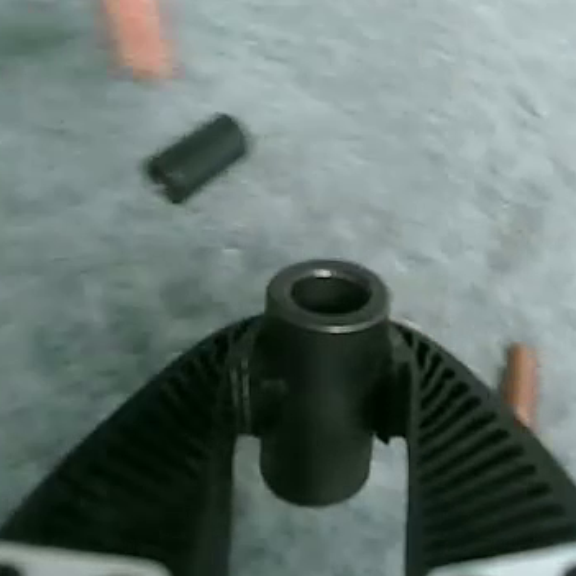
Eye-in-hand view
1. Need the loose black sleeve at (197,155)'s length.
about 1.3 inches
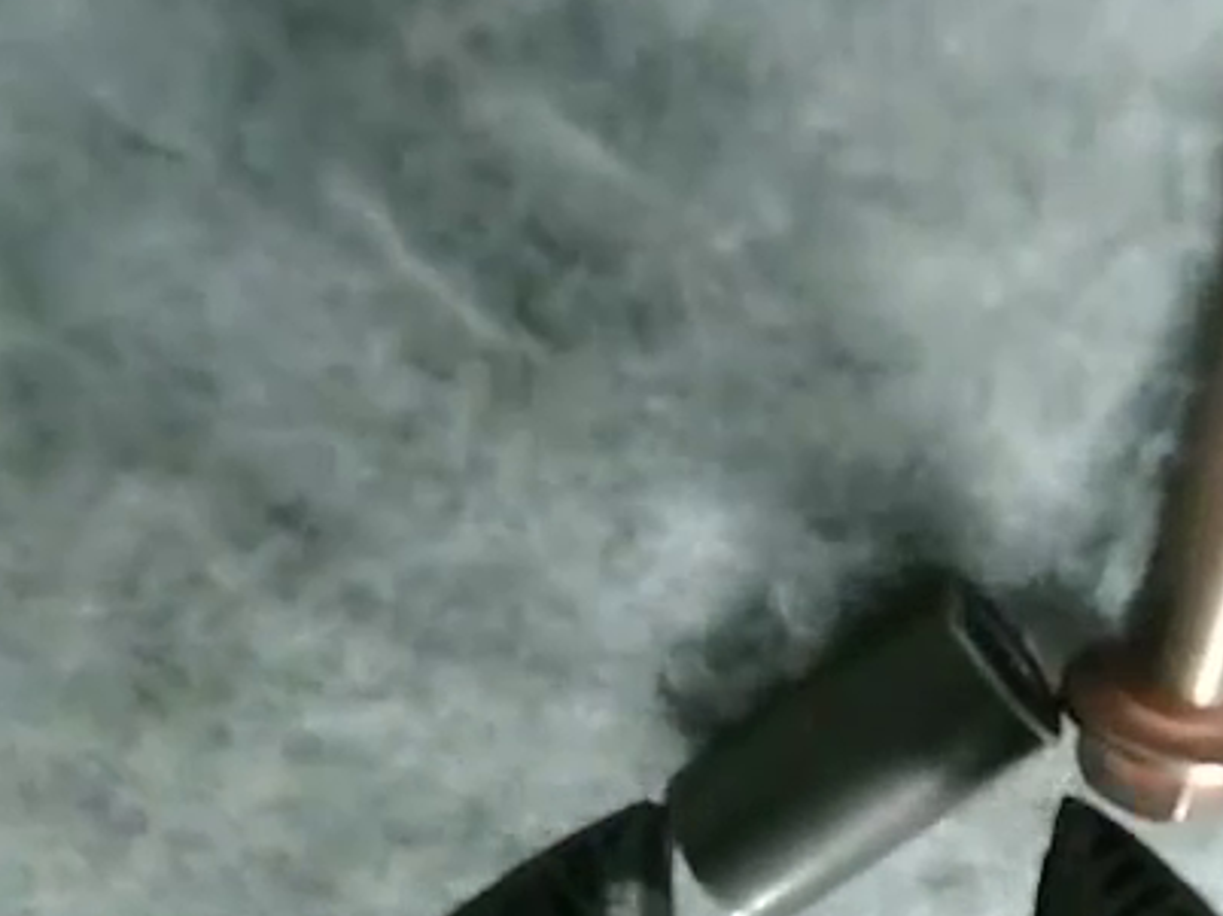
2. Need the dark cylindrical sleeve at (859,744)'s length.
about 1.5 inches
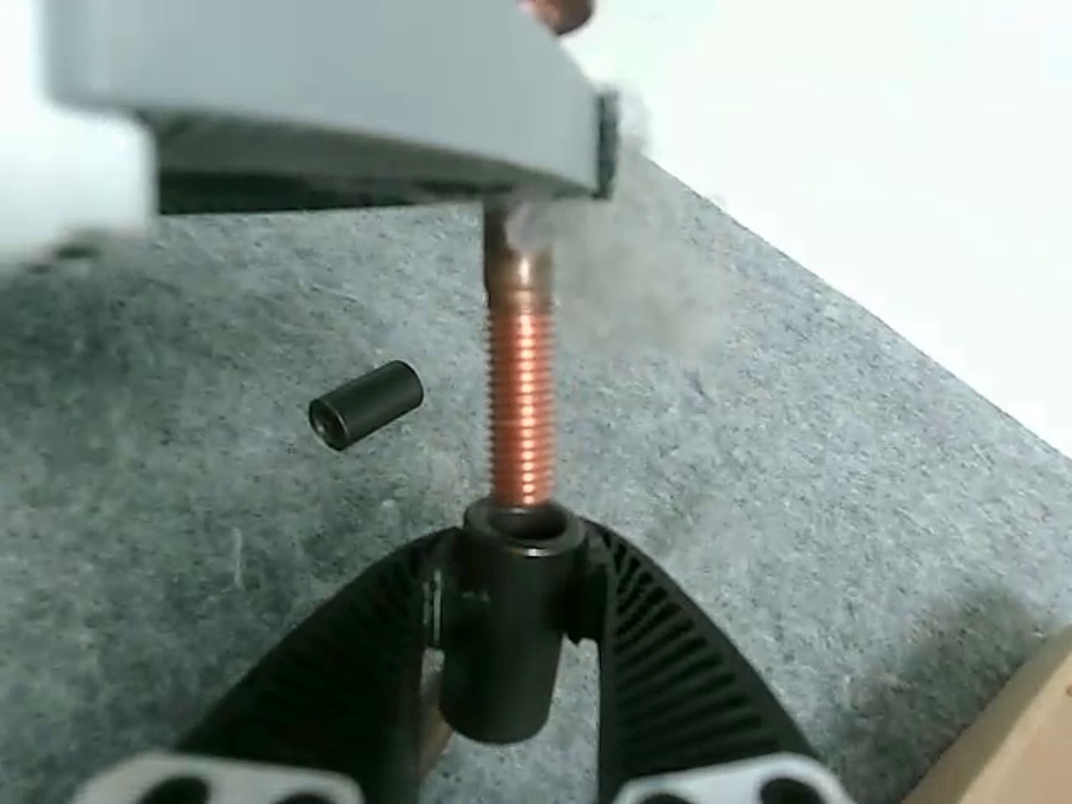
3. Need the loose sleeve at (365,404)'s length.
about 1.4 inches
